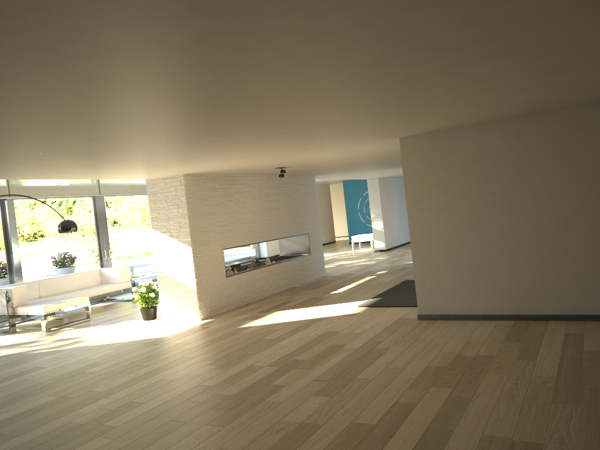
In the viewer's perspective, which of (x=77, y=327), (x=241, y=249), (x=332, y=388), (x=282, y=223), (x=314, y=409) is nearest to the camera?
(x=314, y=409)

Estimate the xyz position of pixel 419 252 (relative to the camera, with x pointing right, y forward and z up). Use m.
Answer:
(1.26, 5.49, -0.36)

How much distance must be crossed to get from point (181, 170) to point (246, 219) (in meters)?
1.87

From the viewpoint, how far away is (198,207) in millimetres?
7065

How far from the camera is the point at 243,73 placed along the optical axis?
7.93 ft

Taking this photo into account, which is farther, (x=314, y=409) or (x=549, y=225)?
(x=549, y=225)

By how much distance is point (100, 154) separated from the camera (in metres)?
4.37

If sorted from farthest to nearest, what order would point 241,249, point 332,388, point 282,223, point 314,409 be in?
point 241,249, point 282,223, point 332,388, point 314,409

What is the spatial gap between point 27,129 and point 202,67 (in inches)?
57.4

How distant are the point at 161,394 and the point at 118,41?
2.98 m

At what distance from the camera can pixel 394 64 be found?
2551mm

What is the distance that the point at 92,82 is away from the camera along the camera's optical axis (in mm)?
2298

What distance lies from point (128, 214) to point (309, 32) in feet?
32.9

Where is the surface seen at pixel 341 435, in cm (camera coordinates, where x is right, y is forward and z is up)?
(23, 294, -123)

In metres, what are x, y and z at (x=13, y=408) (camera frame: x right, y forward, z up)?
(-2.25, 4.08, -1.50)

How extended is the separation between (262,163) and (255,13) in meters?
4.94

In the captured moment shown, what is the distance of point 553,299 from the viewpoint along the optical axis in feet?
16.0

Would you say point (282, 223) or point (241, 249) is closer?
point (282, 223)

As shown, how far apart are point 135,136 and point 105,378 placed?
2.30 metres

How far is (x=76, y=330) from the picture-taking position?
285 inches

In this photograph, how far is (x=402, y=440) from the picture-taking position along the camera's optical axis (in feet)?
9.18

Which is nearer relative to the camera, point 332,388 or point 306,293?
point 332,388

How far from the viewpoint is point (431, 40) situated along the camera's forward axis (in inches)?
87.8
